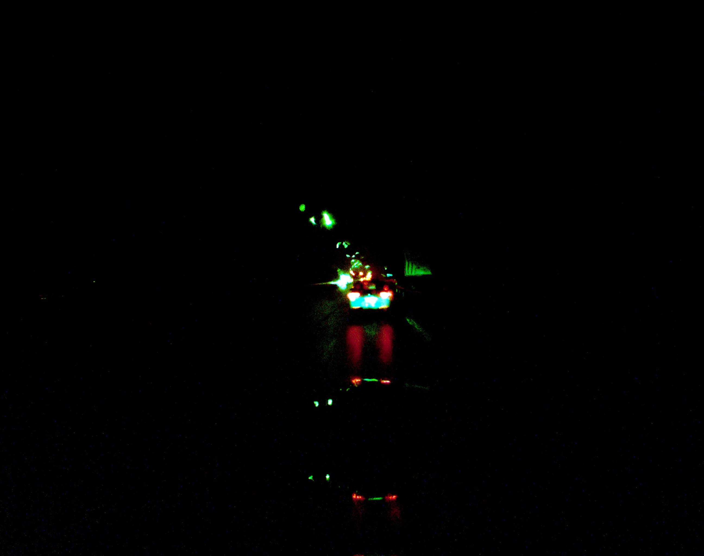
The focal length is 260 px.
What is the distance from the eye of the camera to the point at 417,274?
69.8ft

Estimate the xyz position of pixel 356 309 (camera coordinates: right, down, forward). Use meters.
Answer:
(-0.02, 1.21, 9.87)

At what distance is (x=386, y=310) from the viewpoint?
389 inches

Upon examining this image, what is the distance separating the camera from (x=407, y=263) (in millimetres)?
21341

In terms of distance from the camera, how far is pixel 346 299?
9.99 m

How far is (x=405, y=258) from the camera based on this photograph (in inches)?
841

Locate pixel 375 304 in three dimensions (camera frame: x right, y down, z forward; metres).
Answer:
(0.69, 1.05, 9.86)

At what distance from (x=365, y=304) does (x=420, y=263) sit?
12.6 meters

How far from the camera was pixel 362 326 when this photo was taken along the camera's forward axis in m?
9.80

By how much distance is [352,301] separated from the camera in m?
9.96

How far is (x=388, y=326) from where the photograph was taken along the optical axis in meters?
8.25

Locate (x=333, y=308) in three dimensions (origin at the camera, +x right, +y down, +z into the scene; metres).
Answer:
(-1.24, 1.63, 13.64)

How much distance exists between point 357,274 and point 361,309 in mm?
52141

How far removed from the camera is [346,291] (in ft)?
33.1
